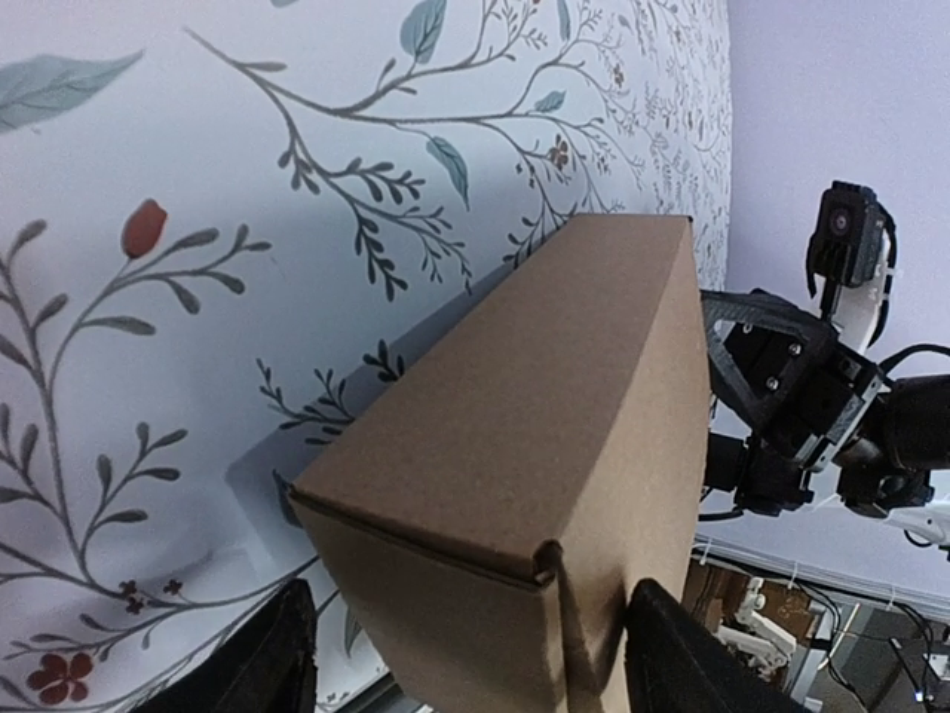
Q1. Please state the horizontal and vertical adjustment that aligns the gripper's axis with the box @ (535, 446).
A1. right by 1.1 cm, up by 3.5 cm

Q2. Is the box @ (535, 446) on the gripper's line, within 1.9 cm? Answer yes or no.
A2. no

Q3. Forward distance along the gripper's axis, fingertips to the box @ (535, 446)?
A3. 0.9 cm

